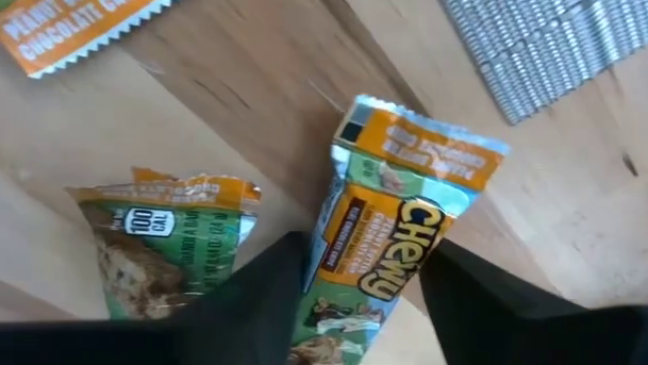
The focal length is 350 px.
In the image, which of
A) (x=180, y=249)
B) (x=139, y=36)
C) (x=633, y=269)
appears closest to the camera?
(x=139, y=36)

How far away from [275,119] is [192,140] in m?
0.021

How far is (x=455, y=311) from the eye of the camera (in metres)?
0.077

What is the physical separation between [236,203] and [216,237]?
11mm

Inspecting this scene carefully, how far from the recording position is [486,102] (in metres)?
0.086

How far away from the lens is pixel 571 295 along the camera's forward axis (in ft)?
0.425

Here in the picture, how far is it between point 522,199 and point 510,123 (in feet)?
0.088

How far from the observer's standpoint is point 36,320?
0.118 m

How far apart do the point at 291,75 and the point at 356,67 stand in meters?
0.015

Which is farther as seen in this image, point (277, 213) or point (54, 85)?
point (277, 213)

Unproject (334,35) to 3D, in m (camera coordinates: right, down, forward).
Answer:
(0.002, -0.031, 0.075)

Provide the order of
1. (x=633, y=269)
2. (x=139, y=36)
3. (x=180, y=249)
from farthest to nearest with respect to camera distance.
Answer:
(x=633, y=269), (x=180, y=249), (x=139, y=36)

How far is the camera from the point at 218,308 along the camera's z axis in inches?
2.48

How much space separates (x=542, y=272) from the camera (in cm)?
12.2

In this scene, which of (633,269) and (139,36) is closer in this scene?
(139,36)

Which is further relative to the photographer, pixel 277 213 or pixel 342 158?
pixel 277 213

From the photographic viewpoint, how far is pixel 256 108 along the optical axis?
0.082m

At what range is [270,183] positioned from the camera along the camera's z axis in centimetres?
9.3

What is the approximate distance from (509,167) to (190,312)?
0.088 meters

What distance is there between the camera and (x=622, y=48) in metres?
0.081

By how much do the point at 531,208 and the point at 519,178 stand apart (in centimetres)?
1.3

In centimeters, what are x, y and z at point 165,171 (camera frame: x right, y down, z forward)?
(-4.1, -0.3, 8.9)

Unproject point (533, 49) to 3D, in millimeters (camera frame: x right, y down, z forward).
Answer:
(48, -31, 79)
